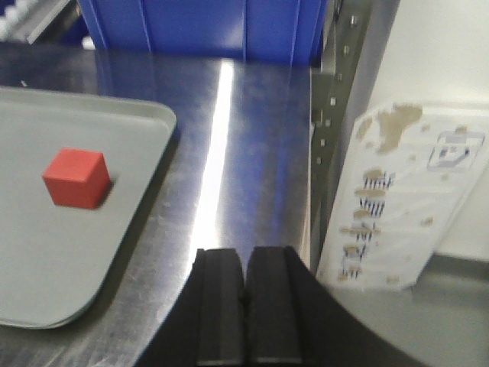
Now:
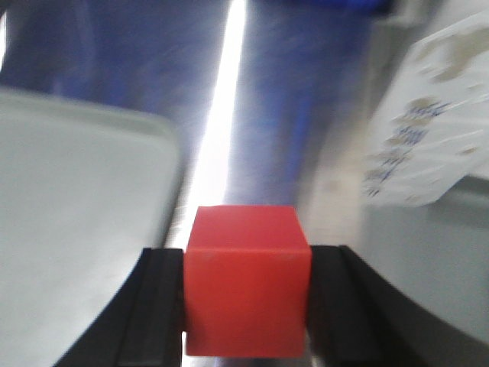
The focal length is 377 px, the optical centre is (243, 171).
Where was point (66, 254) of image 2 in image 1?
hidden
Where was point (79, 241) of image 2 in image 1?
hidden
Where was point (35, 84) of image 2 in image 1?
[62, 91]
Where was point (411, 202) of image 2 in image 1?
[392, 285]
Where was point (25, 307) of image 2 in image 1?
[43, 200]
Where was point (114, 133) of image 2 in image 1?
[116, 110]
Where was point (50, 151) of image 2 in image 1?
[69, 121]
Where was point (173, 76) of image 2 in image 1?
[158, 86]
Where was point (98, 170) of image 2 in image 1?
[103, 129]
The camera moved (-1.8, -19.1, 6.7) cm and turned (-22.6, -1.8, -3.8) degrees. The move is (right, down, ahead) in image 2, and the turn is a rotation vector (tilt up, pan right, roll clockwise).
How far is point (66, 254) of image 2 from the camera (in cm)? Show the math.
Same point in image 1: hidden, so can't triangulate
Depth ~ 24.4 cm
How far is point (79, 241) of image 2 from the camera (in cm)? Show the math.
Same point in image 1: hidden, so can't triangulate
Depth ~ 24.8 cm
